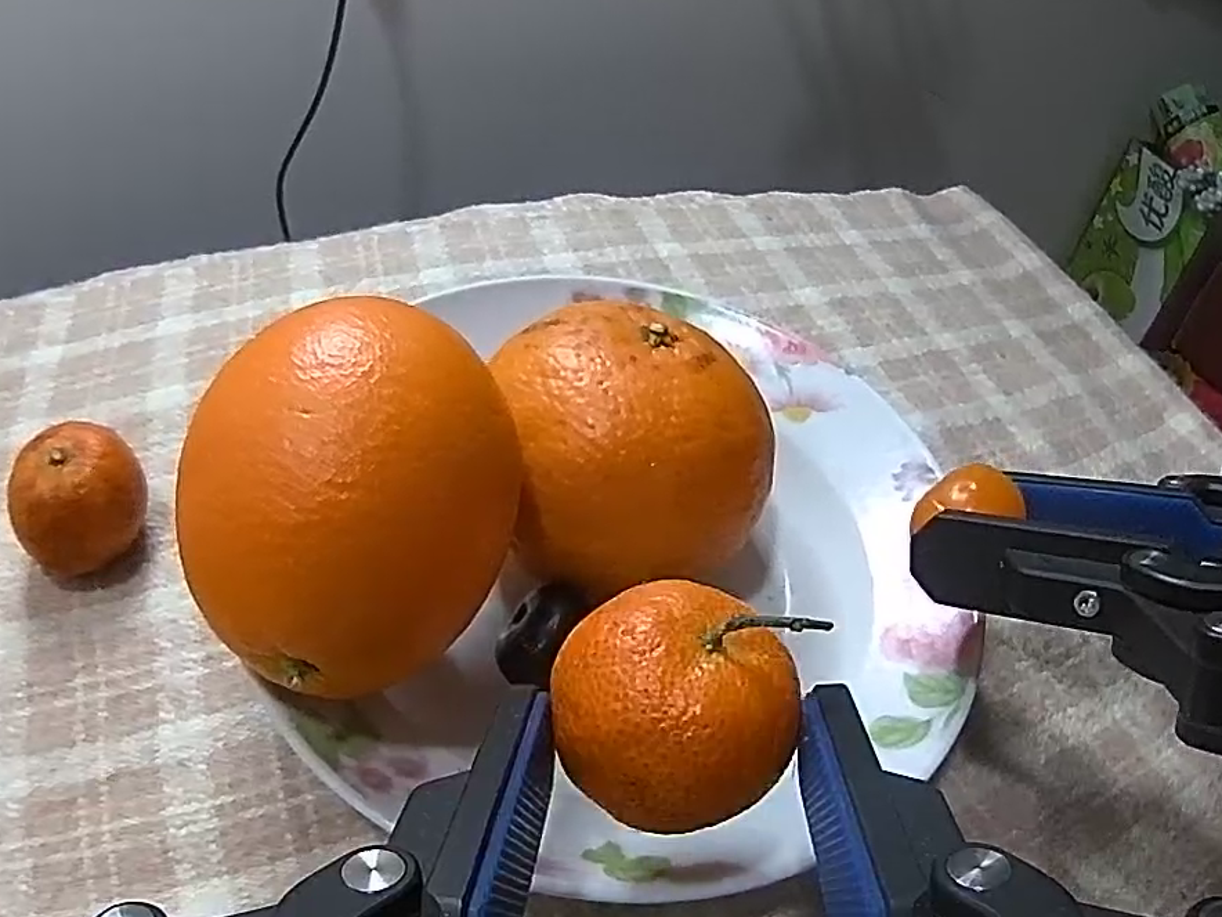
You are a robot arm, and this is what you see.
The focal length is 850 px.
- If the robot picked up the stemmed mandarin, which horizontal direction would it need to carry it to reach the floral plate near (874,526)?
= right
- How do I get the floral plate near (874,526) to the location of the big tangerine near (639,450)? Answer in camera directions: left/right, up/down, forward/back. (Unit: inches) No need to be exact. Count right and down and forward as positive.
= [-2, -1, -2]
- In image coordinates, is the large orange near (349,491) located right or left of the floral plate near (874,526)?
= left
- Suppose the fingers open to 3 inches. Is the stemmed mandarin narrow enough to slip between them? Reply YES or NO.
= YES
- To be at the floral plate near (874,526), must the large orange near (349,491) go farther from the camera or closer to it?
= farther
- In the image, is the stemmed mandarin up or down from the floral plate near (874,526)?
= down
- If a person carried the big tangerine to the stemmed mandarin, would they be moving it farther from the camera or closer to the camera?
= closer
